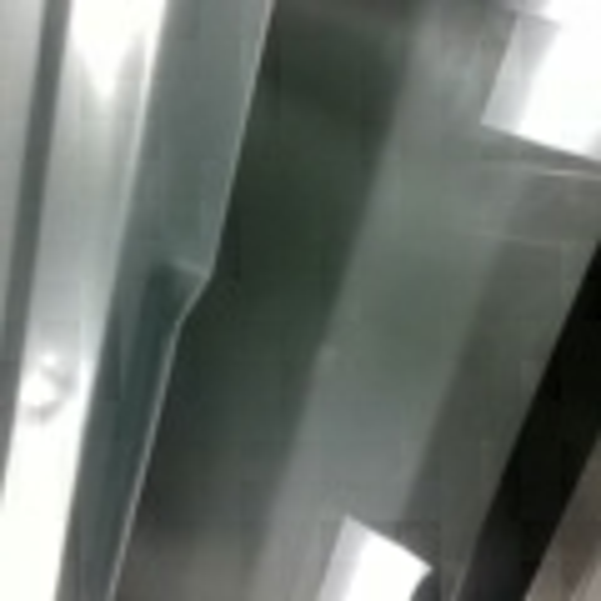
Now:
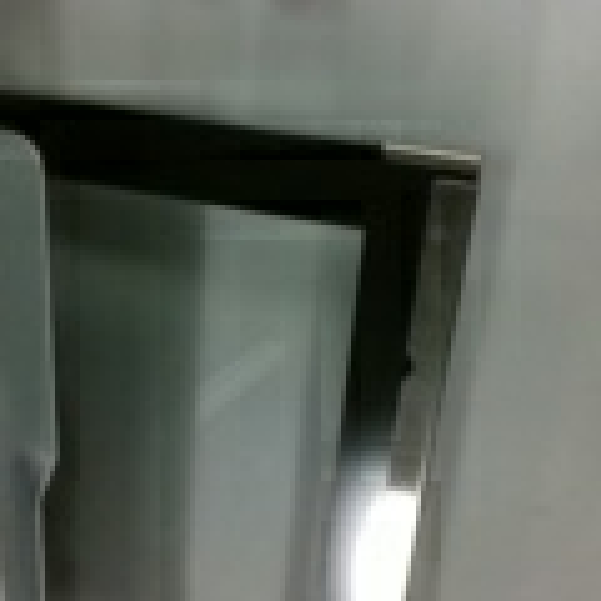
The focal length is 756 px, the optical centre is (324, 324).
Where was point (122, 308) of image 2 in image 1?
[277, 159]
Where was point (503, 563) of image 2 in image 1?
out of view
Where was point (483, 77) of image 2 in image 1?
out of view
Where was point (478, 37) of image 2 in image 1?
out of view
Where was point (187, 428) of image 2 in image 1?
[318, 328]
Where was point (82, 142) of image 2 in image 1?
out of view
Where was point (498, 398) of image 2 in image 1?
out of view
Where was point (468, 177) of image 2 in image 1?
out of view
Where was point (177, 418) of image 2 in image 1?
[309, 313]
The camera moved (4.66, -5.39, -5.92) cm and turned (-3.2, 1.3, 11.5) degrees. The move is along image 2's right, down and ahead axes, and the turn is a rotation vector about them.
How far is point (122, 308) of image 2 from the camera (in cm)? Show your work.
In image 1: (277, 159)
Lens distortion: small
Without the rotation = (277, 159) rotated by (3.2, -1.3, -11.5) degrees = (222, 129)
Shift in y = 129 − 308 = -179 px
Pixels from centre = 129 − 324 = -195 px
Depth = (focal length × move down − pixels from centre × move ahead) / shift = (756 × (-5.39) − (-195) × (-5.92)) / (-179) = (-4074.84 − 1154.4) / (-179) = -5229.24 / (-179) = 29.2 cm
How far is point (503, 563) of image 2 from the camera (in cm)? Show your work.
In image 1: out of view, so can't triangulate
Depth ≈ 30.8 cm
